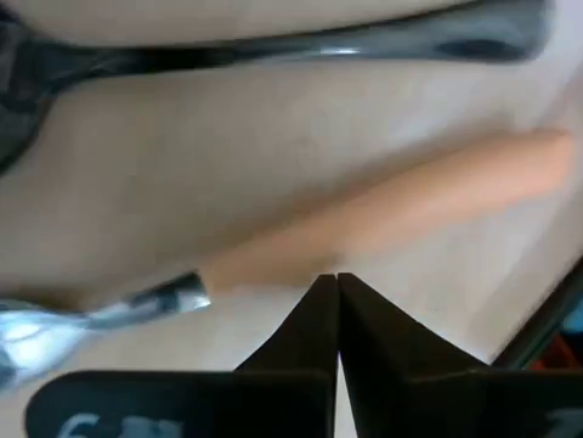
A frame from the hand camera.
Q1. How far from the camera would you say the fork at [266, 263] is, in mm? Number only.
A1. 89

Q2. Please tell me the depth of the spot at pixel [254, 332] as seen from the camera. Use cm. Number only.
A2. 9.9

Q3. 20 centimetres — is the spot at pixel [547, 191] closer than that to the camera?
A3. Yes

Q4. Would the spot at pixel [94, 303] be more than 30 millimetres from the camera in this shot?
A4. Yes

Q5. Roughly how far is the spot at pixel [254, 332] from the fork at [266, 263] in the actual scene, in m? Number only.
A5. 0.022

